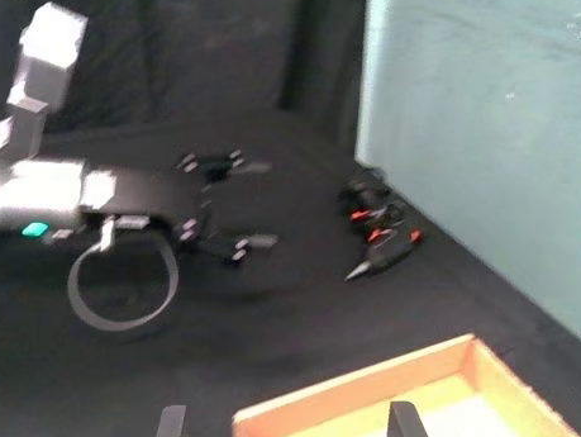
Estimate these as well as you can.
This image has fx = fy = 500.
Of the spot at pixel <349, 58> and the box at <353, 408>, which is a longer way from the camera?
the spot at pixel <349, 58>
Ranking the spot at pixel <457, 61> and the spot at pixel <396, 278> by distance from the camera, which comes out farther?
the spot at pixel <457, 61>
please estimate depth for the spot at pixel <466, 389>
about 16.0 inches
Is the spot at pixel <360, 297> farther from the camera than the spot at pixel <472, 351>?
yes
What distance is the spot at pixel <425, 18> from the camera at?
about 36.2 inches
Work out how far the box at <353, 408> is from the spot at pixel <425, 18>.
about 30.0 inches
